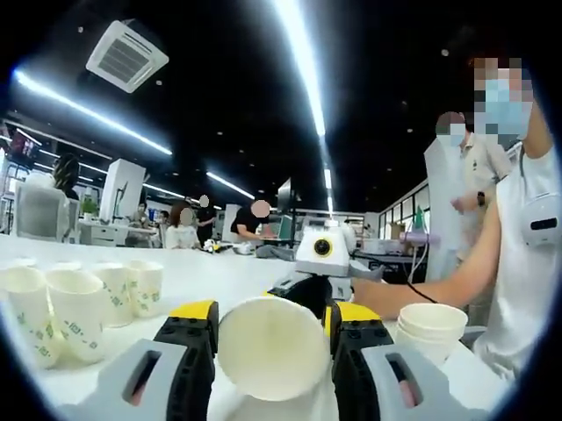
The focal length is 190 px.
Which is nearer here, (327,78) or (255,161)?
(327,78)

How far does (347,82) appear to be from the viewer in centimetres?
166.4

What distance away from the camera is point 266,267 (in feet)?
2.929

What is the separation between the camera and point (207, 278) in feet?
1.763

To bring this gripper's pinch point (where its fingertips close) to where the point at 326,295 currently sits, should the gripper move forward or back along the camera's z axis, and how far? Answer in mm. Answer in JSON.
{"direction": "forward", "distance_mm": 119}

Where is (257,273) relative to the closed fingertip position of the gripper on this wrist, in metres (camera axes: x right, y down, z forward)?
(-0.081, 0.166, 0.608)

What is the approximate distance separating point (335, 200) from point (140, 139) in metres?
5.633

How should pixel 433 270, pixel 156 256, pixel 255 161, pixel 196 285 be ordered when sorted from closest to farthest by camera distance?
pixel 196 285
pixel 156 256
pixel 433 270
pixel 255 161

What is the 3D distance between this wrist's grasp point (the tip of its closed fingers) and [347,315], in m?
0.055

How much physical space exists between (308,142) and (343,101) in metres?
1.213

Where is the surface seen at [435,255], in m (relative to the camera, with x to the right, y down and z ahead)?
(2.343, 0.533, 1.988)

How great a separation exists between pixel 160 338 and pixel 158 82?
8.874 feet

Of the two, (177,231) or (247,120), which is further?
(247,120)

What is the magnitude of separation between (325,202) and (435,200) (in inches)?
146.20

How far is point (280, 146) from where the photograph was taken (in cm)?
339.1

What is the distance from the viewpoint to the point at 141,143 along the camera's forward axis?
3.124 meters

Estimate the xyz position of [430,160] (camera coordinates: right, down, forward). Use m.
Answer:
(2.481, -0.960, 2.157)

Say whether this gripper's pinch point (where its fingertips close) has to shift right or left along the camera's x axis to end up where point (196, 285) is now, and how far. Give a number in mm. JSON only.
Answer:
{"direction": "left", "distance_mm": 216}

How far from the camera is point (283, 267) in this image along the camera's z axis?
0.923 metres

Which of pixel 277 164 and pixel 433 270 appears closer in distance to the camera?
pixel 433 270

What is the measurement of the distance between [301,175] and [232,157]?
181.4cm

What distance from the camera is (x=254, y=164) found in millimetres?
4229

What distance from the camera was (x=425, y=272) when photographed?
2.360 metres

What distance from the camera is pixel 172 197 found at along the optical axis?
17.566 feet

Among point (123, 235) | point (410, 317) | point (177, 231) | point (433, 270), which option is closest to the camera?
point (410, 317)

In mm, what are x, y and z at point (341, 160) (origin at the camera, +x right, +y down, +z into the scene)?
(1318, -1257, 3617)

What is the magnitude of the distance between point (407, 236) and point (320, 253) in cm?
269.7
